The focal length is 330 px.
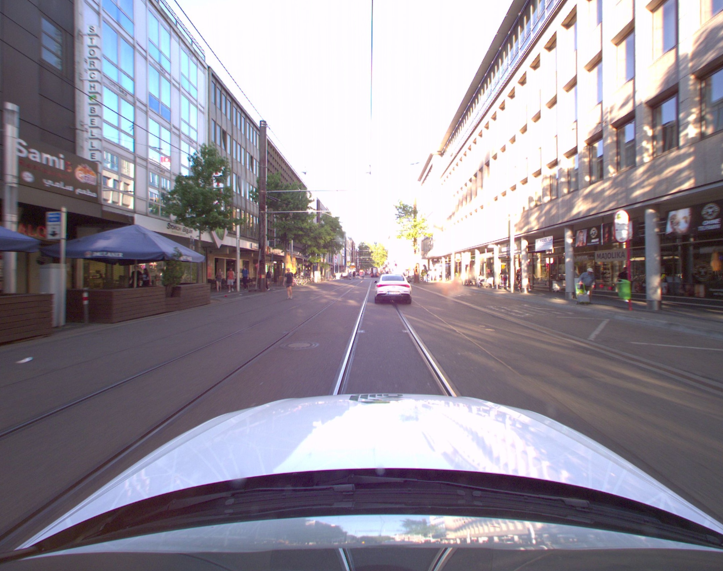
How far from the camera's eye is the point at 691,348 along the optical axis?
6.43m

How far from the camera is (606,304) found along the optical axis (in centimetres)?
1365

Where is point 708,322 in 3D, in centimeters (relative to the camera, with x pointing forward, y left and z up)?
(846, -928, -97)

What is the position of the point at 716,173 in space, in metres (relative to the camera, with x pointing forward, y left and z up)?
(8.88, -10.19, 3.18)

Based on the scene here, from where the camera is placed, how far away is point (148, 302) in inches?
454

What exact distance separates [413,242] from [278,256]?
18.2m

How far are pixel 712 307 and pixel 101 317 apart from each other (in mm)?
21075

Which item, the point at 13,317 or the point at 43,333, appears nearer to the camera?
the point at 13,317

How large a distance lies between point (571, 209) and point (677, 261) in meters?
4.83

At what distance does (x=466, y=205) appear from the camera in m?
34.1

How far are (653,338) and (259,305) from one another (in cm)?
1373

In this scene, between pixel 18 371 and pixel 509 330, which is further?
pixel 509 330

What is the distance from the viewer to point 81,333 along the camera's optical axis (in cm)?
859

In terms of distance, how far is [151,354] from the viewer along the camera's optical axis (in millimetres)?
6432

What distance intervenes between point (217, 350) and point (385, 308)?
8063 mm

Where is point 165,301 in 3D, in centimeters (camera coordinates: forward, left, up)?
(1245, 728, -57)

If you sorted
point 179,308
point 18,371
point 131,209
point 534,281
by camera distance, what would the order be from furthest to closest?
1. point 534,281
2. point 131,209
3. point 179,308
4. point 18,371

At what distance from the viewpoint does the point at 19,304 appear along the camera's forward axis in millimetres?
7415

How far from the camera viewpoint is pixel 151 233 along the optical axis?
13820 mm

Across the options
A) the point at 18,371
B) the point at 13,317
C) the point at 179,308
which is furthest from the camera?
the point at 179,308

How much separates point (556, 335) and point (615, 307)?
6.16 m

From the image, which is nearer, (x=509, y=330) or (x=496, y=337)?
(x=496, y=337)

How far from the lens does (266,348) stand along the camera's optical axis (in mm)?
6847
